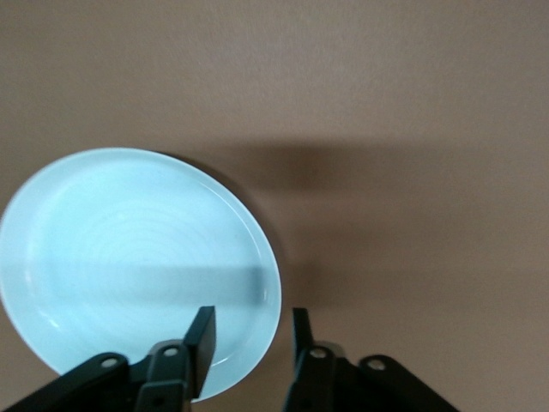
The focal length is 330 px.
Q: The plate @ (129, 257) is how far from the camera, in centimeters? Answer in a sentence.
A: The camera is separated from the plate @ (129, 257) by 22.8 cm.
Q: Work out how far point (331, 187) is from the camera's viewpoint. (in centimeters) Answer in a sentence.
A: Point (331, 187) has a depth from the camera of 20.8 cm.
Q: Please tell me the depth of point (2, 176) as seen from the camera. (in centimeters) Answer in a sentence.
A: The distance from the camera to point (2, 176) is 21.6 cm.
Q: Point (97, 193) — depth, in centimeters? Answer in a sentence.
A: Measured from the camera, point (97, 193) is 21.6 cm away.
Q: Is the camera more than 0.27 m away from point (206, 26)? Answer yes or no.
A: no
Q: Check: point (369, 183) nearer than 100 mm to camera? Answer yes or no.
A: no
